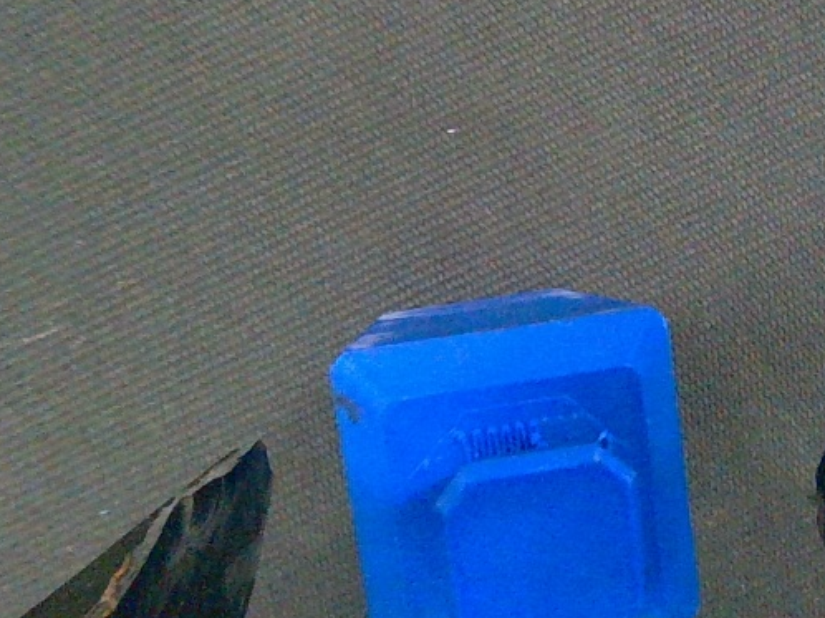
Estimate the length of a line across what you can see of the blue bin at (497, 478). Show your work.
Actual size ~ 4.3 cm
Endpoints: (352, 503), (681, 448)
Size in pixels = sqrt((681 - 352)**2 + (503 - 448)**2) = 334 px
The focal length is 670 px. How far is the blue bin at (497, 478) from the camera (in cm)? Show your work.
Depth = focal length * actual size / size in pixels = 670 * 4.3 / 334 = 8.6 cm
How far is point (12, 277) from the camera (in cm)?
15.5
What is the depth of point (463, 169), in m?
0.160
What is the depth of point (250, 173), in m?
0.157
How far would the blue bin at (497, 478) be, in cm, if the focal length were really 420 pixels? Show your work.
Depth = focal length * actual size / size in pixels = 420 * 4.3 / 334 = 5.4 cm
